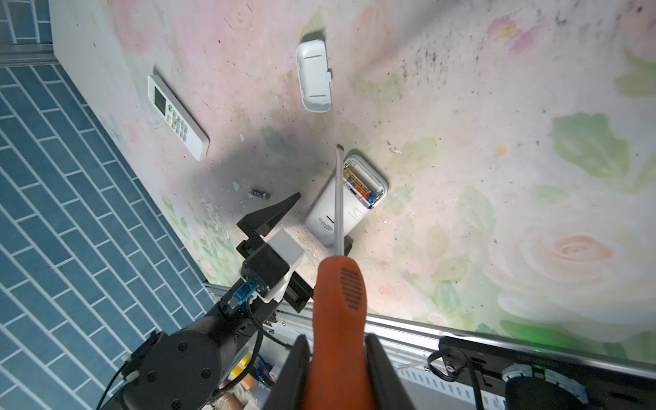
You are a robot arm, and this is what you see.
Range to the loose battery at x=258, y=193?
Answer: Looks like 0.365 m.
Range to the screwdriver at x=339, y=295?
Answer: Looks like 0.083 m.
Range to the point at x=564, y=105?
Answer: Looks like 0.147 m.
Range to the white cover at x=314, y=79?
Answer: Looks like 0.229 m.
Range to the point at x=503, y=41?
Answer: Looks like 0.149 m.
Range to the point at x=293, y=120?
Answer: Looks like 0.271 m.
